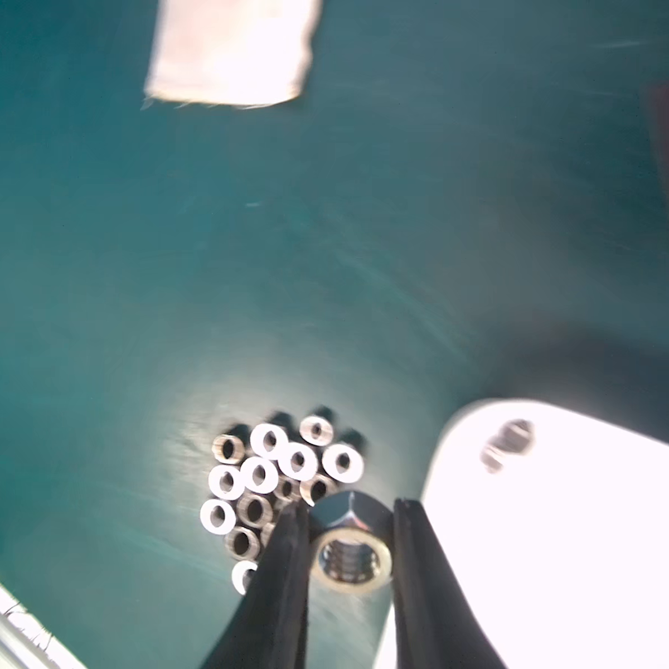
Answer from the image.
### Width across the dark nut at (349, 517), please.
approx. 1.7 centimetres

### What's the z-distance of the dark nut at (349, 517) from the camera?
approx. 8.2 centimetres

